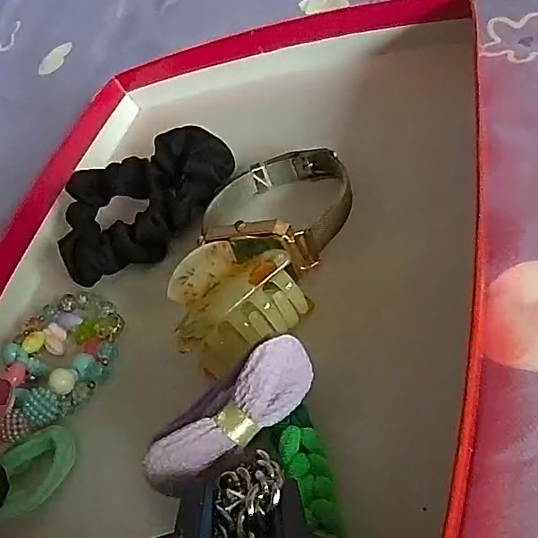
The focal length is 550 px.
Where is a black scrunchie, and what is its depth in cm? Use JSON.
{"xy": [189, 164], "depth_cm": 21.7}
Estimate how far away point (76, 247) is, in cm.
22.5
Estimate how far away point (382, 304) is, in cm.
15.8
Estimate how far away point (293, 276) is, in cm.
16.9
